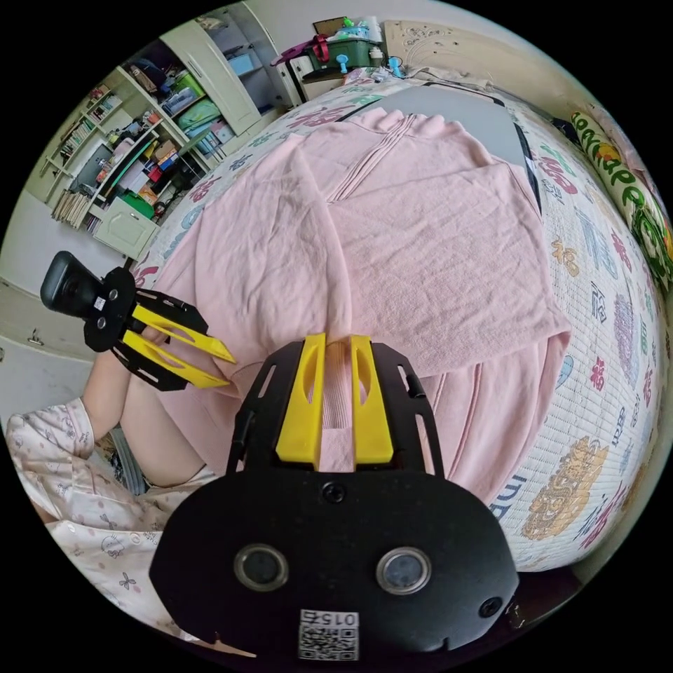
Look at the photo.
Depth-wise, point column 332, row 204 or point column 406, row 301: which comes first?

point column 406, row 301

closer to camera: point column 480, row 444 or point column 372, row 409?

point column 372, row 409

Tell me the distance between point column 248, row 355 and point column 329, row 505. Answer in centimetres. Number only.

22.1

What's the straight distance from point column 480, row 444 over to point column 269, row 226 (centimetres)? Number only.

42.0

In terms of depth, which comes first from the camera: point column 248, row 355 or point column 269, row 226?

point column 248, row 355

